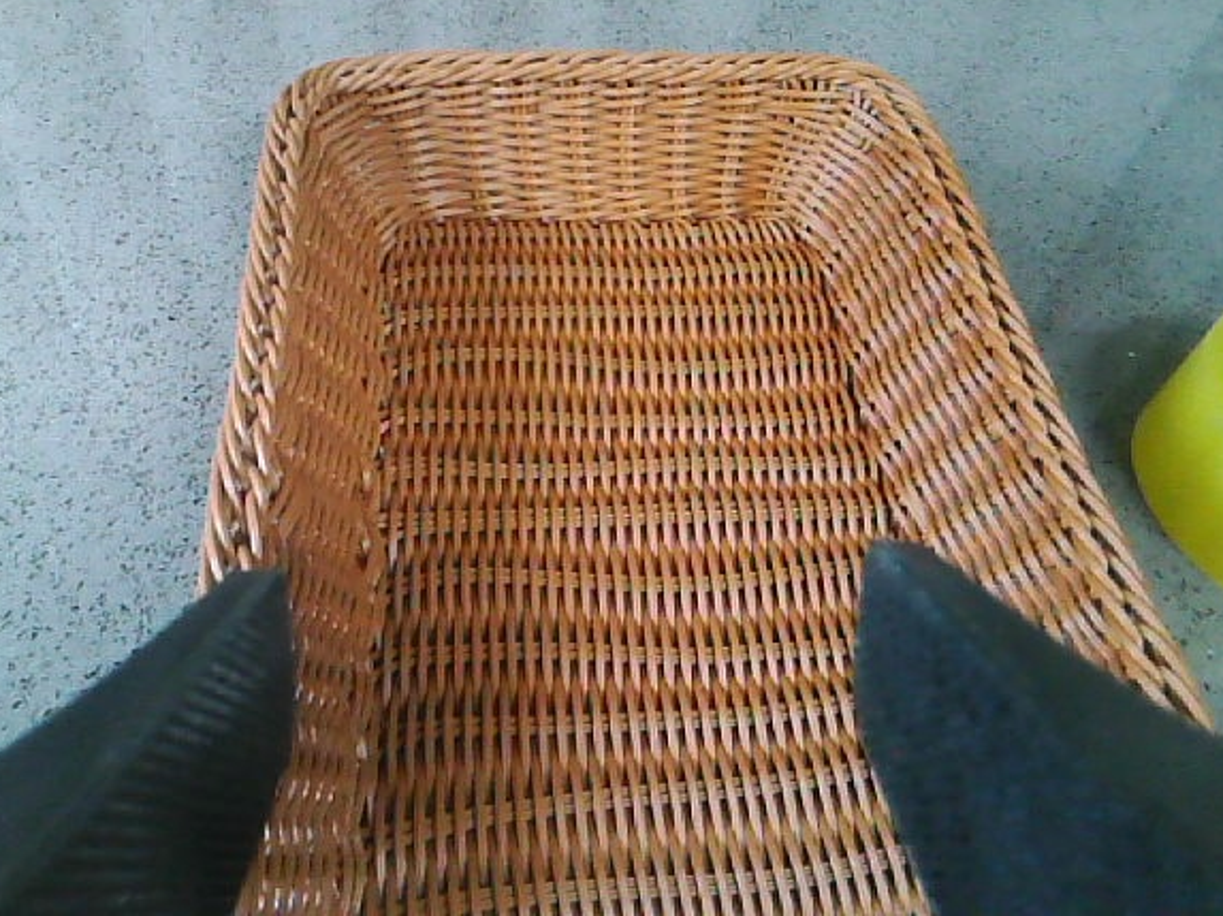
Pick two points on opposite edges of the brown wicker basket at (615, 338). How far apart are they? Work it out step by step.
True size ≈ 24.4 cm
Edge pixels: (214, 483), (1093, 483)
Apparent size = 1093 − 214 = 879 px
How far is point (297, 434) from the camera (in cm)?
30.5
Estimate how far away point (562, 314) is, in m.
0.395
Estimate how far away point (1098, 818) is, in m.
0.071
